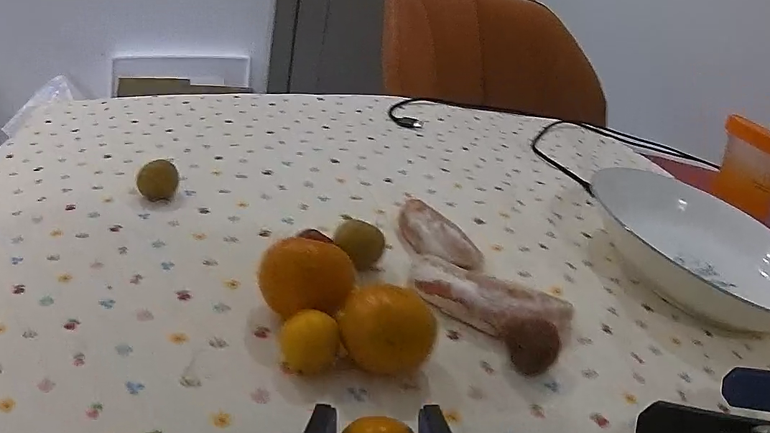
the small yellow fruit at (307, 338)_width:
0.024 metres
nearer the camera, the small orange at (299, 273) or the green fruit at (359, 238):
the small orange
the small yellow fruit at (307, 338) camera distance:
0.210 metres
